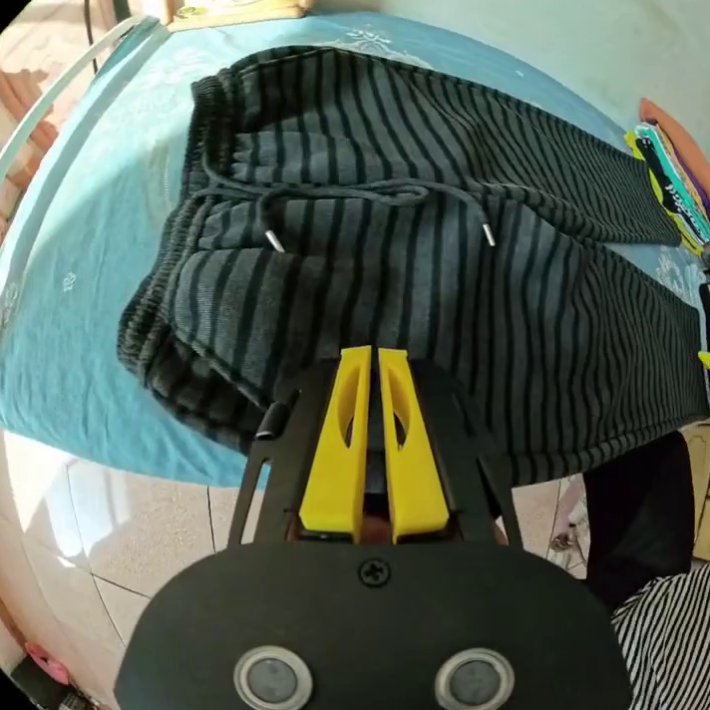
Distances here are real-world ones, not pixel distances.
[INFO] straight-line distance pixel (294, 147) to pixel (337, 152): 5.2 centimeters.
[INFO] dist pixel (148, 360) to pixel (218, 476): 13.5 centimeters.
[INFO] nearest to cam (pixel (294, 147)|pixel (262, 395)): Pixel (262, 395).
[INFO] measured distance pixel (506, 436) to pixel (262, 395): 24.8 centimeters.
[INFO] deeper of pixel (506, 436) and pixel (296, 589): Pixel (506, 436).
[INFO] camera range to pixel (148, 360): 22.1 centimeters.
[INFO] measured depth of pixel (337, 152): 27.3 centimeters.
[INFO] distance camera to pixel (218, 476): 26.0 centimeters.
